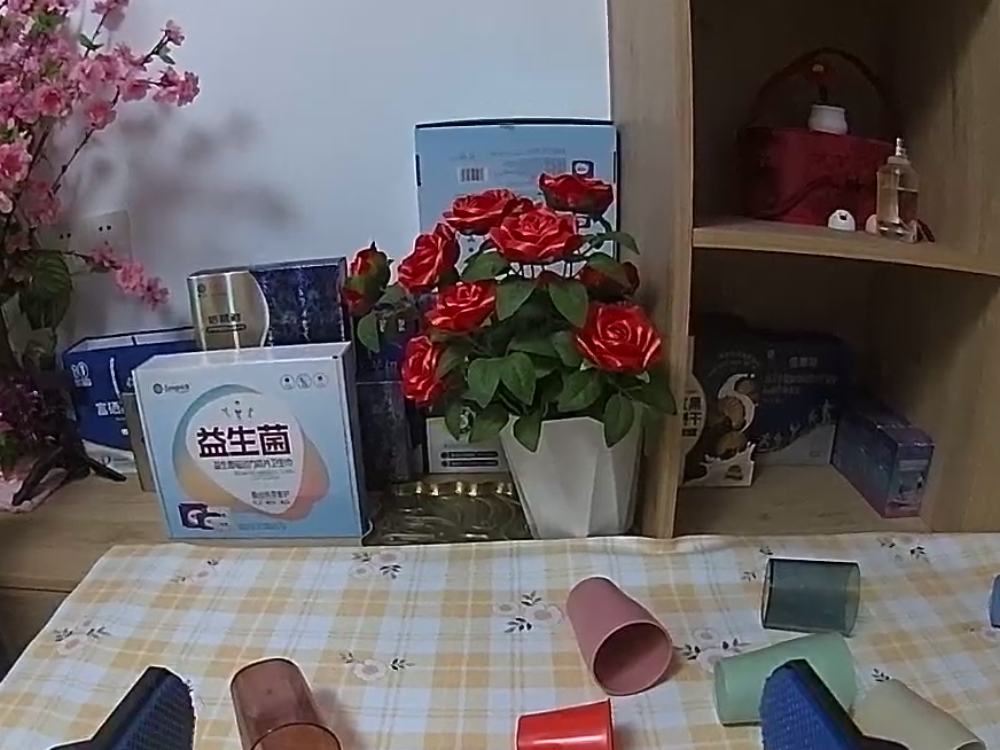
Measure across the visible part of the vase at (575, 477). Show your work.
Real size ~ 13.6 cm
Edge pixels: (515, 481), (636, 474)
Size in the image = sqrt((636 - 515)**2 + (481 - 474)**2) = 121 px
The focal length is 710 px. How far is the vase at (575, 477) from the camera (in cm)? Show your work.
Depth = focal length * real size / size in the image = 710 * 13.6 / 121 = 79.8 cm
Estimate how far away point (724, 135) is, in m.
0.894
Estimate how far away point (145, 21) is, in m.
0.871
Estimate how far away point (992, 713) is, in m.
0.475
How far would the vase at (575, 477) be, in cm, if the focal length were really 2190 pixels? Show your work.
Depth = focal length * real size / size in the image = 2190 * 13.6 / 121 = 246.1 cm
